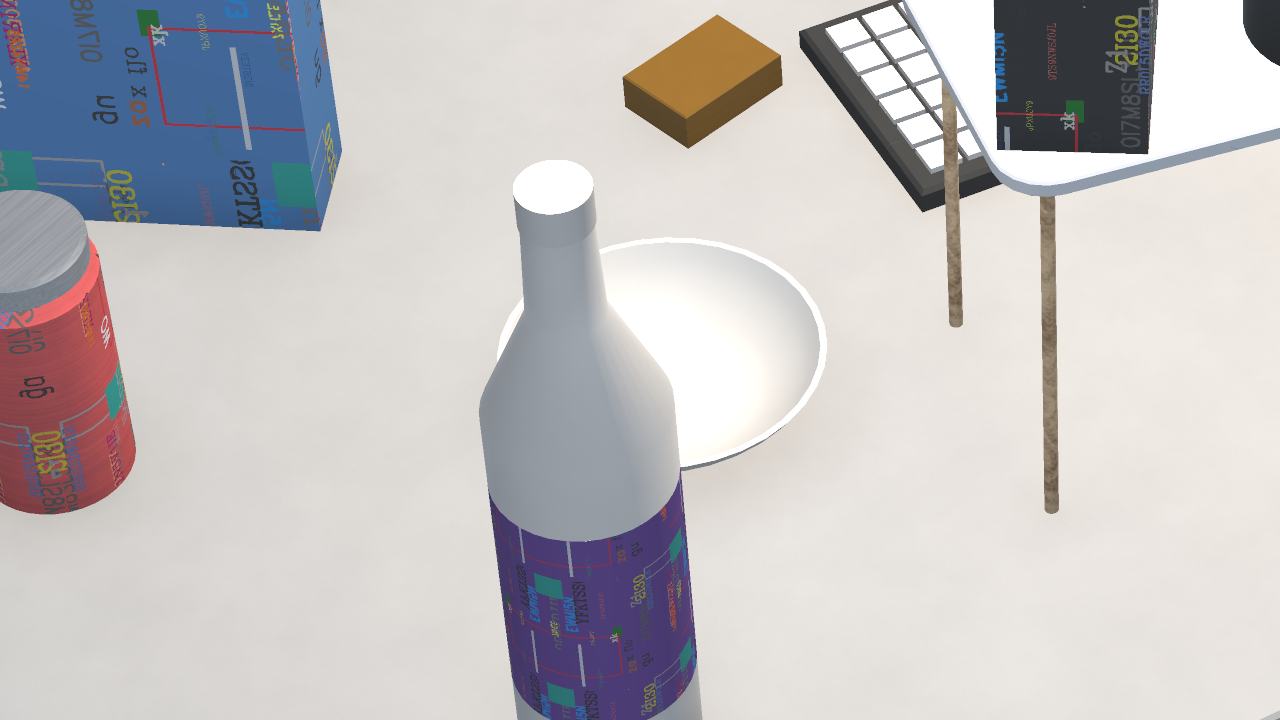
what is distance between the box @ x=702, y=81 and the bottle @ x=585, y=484 ~1.5 feet
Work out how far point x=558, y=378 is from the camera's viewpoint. ~6.2 feet
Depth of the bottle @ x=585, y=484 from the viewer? ~6.2 feet
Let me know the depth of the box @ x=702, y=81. ~7.6 feet
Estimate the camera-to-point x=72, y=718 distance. ~6.8 feet
